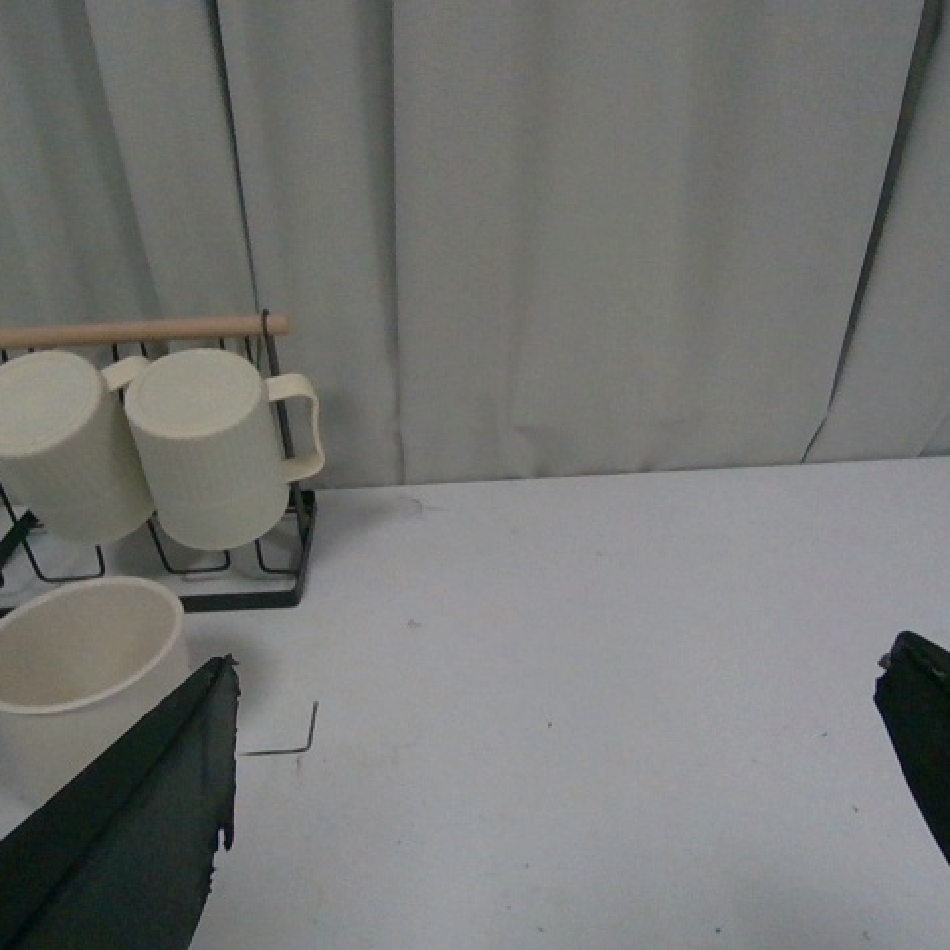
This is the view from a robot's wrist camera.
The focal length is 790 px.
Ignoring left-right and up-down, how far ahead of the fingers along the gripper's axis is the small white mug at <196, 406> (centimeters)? about 31.7 cm
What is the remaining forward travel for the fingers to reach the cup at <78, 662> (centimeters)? about 23.6 cm
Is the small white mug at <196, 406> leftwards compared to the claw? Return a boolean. true
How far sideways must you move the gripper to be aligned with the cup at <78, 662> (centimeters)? left by 21.3 cm
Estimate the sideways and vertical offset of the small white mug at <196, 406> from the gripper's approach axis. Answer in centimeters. left by 15.5 cm, down by 10.9 cm
